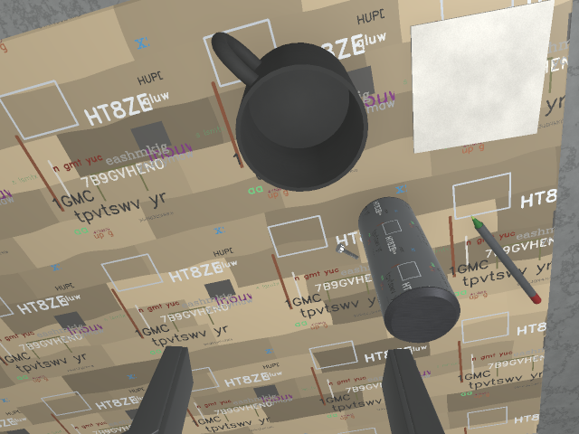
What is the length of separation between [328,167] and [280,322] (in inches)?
8.98

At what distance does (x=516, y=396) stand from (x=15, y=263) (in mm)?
615

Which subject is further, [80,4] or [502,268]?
[80,4]

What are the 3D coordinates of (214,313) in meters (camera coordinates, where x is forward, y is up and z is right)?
(0.472, -0.107, -0.083)

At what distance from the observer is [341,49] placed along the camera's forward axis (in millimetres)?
329

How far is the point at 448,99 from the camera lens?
0.347 metres

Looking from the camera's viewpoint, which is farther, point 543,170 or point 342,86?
point 543,170

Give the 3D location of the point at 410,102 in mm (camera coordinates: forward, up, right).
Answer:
(351, 94, 100)

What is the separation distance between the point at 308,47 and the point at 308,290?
0.250 metres

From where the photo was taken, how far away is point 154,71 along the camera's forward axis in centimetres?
33.6

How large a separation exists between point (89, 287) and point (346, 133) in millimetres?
315

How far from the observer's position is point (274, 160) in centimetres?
33.2

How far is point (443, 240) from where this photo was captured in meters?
0.424

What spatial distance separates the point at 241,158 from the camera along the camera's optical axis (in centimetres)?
37.6

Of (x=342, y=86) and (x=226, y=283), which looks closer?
(x=342, y=86)

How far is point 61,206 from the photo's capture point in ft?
1.310

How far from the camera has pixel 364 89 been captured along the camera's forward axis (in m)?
0.345

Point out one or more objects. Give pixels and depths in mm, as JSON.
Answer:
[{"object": "mug", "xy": [295, 114], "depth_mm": 351}, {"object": "bolt", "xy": [342, 249], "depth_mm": 417}, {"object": "can", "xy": [406, 273], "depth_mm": 300}, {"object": "pen", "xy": [506, 260], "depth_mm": 426}, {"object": "tile", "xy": [479, 76], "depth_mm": 338}]
